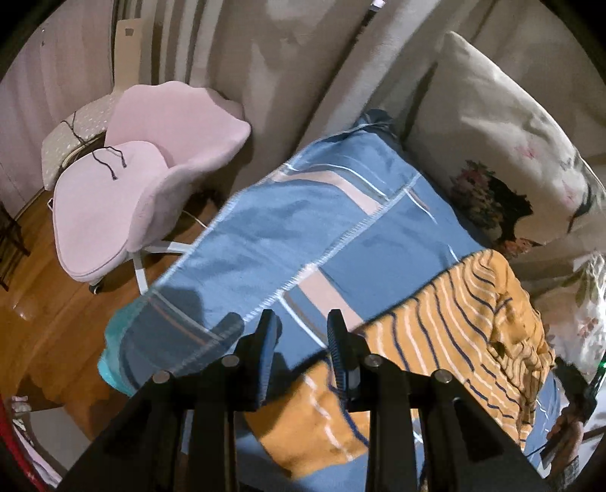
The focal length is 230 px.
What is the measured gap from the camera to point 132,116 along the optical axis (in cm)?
48.1

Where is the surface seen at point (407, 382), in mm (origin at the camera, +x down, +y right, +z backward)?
(44, 37, -66)

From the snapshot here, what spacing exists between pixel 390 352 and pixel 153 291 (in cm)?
21.4

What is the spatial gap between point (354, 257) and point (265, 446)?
185 mm

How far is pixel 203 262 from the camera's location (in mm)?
181

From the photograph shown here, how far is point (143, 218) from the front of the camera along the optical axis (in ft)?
1.24

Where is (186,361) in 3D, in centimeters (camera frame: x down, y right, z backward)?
(7.7, -8.4, -14.2)

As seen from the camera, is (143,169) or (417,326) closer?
(417,326)

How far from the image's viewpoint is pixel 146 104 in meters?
0.48

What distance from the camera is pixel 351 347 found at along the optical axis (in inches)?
3.47

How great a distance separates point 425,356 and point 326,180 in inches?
8.66

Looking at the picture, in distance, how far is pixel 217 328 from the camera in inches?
6.35

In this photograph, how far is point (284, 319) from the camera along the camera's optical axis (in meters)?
0.18

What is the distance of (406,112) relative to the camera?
32.6 cm

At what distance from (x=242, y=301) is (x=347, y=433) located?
0.465 feet

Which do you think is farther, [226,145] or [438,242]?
[226,145]

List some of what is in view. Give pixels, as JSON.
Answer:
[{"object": "wooden floor", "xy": [46, 303]}]

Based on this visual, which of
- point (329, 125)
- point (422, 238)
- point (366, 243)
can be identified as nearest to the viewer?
point (366, 243)
